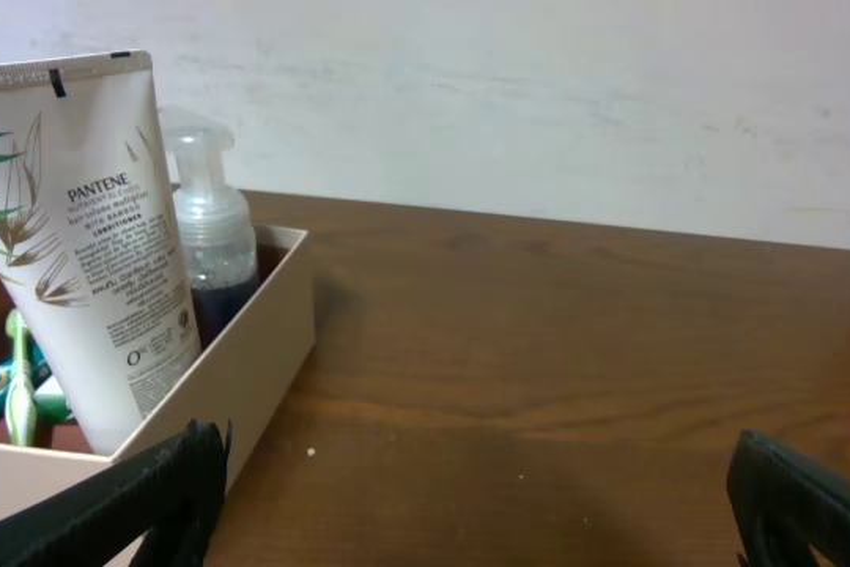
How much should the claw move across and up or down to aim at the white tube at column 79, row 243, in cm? left 13.7, then up 1.1
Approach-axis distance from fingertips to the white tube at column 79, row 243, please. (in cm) 9.1
